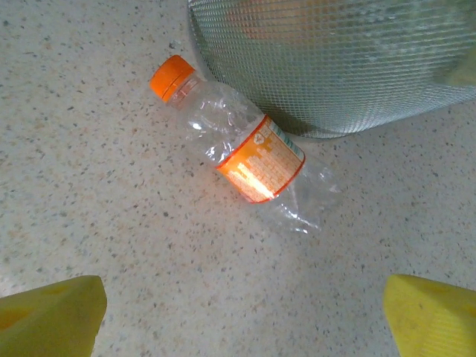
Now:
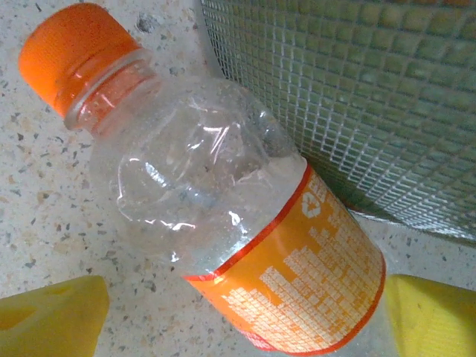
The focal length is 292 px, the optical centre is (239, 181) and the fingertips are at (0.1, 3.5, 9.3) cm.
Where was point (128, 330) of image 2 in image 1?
[181, 197]
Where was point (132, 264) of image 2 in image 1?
[180, 162]
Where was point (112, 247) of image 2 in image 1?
[169, 154]
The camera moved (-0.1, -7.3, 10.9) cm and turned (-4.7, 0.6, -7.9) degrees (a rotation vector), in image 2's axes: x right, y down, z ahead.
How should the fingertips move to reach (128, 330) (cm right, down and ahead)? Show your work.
Match in image 1: (181, 197)
Lens distortion: small
With the camera's turn undone = (181, 197) rotated by (4.7, -0.6, 7.9) degrees = (178, 165)
Parallax in y = 165 - 330 = -165 px
Pixels from centre = 165 - 181 = -16 px
Depth = (focal length * move down - pixels from centre * move ahead) / parallax = (292 * (-7.3) - (-16) * 10.9) / (-165) = (-2131.6 - (-174.4)) / (-165) = -1957.2 / (-165) = 11.9 cm
Right of the camera = (x - centre x) * depth / focal length = (128 - 239) * 11.9 / 292 = -4.5 cm
Down from the camera = (y - centre y) * depth / focal length = (330 - 181) * 11.9 / 292 = 6.1 cm
From the fingertips = (right, down, depth) - fingertips = (-4.5, 6.1, 11.9) - (0.1, 3.5, 9.3) = (-4.6, 2.6, 2.6) cm
Would the fingertips close on that exact spot? no
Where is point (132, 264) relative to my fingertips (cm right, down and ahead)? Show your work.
Match in image 1: (180, 162)
Lens distortion: small
With the camera's turn undone = (180, 162) rotated by (4.7, -0.6, 7.9) degrees = (181, 129)
Parallax in y = 129 - 264 = -135 px
Pixels from centre = 129 - 181 = -52 px
Depth = (focal length * move down - pixels from centre * move ahead) / parallax = (292 * (-7.3) - (-52) * 10.9) / (-135) = (-2131.6 - (-566.8)) / (-135) = -1564.8 / (-135) = 11.6 cm
Right of the camera = (x - centre x) * depth / focal length = (132 - 239) * 11.6 / 292 = -4.3 cm
Down from the camera = (y - centre y) * depth / focal length = (264 - 181) * 11.6 / 292 = 3.3 cm
From the fingertips = (right, down, depth) - fingertips = (-4.3, 3.3, 11.6) - (0.1, 3.5, 9.3) = (-4.4, -0.2, 2.3) cm
Would the fingertips close on that exact spot? no
